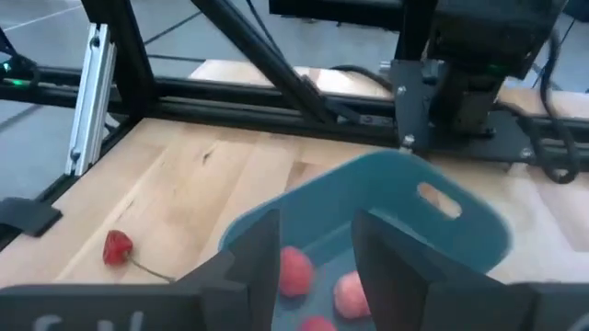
distance left right from fingers to the red strawberry at pixel [117, 244], in mm?
Answer:
140 millimetres left.
To point the jaws dead-on at the pink ball at pixel [295, 281], how much should they move horizontally and vertically in the tool frame, in mm?
Answer:
9 millimetres left, then 80 millimetres down.
how far do the fingers have to go forward to get to the pink ball at pixel [295, 281]
Give it in mm.
Answer:
57 millimetres.
